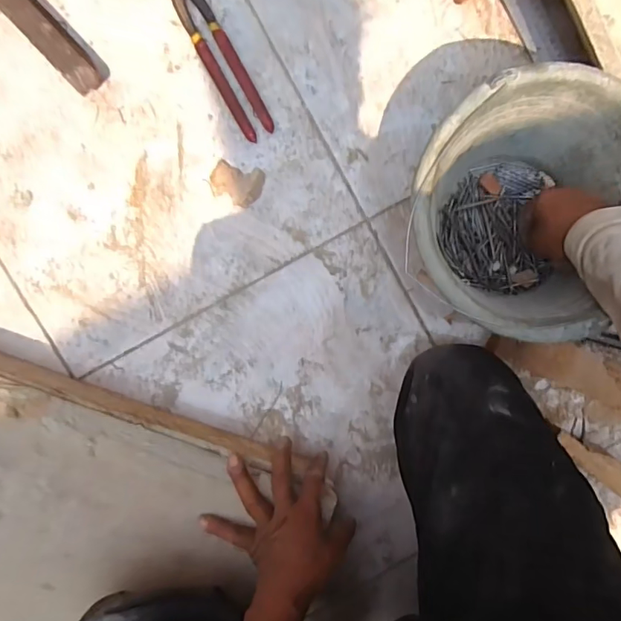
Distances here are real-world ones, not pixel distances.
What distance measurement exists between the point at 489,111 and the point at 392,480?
436 mm

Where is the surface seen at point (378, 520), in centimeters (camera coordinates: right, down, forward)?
(9.2, 27.7, 63.4)

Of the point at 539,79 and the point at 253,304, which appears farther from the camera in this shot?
the point at 253,304

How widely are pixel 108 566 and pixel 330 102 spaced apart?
0.573m

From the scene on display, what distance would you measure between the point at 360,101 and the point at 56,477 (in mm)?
539

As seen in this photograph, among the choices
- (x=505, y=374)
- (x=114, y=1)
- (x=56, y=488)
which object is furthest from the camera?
(x=114, y=1)

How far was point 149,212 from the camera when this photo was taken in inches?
24.59

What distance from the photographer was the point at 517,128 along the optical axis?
0.501 m

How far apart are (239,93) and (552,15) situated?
0.379 metres

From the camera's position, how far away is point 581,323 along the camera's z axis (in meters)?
0.431

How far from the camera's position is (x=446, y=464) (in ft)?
1.509

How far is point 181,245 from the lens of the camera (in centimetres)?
62.2

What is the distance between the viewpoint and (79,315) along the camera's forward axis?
632mm

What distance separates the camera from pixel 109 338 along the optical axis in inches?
24.84

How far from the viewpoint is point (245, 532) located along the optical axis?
0.535 metres

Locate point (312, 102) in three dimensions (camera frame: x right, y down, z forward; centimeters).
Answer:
(0.7, -24.5, 60.2)

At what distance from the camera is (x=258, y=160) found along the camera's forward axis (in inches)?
23.99

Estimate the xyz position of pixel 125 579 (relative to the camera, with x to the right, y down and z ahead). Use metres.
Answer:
(-0.192, 0.287, 0.545)

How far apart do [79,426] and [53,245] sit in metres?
0.221

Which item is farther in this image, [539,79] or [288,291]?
[288,291]

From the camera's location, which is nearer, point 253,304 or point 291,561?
point 291,561

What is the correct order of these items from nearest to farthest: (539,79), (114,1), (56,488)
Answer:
(539,79), (56,488), (114,1)

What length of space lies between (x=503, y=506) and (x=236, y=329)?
36.2 centimetres
